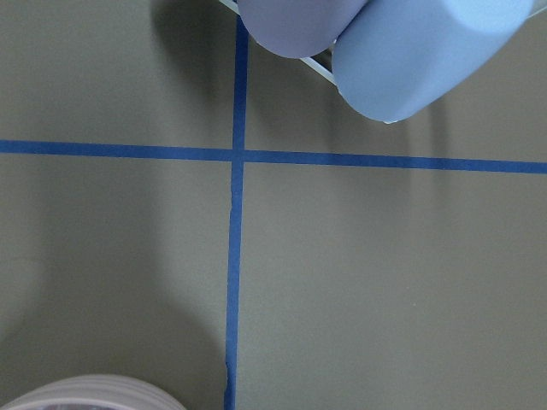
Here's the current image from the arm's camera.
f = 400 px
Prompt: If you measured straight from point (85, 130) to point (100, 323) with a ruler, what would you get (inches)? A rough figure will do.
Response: 6 inches

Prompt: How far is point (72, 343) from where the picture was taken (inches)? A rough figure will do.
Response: 13 inches

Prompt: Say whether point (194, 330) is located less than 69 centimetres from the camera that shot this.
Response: Yep

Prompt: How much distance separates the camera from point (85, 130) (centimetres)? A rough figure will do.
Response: 32 centimetres

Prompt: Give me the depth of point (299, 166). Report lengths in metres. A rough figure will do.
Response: 0.34 metres

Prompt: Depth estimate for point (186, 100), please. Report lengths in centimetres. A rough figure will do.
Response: 32 centimetres

